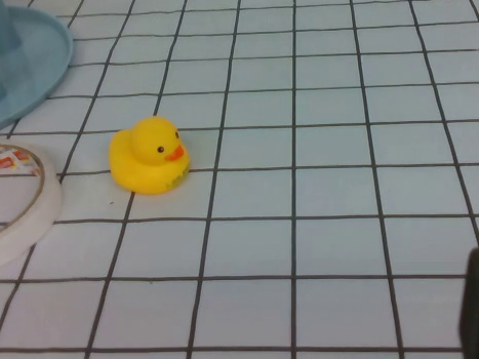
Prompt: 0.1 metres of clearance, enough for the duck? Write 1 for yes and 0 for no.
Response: 1

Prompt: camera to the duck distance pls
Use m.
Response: ~0.328 metres.

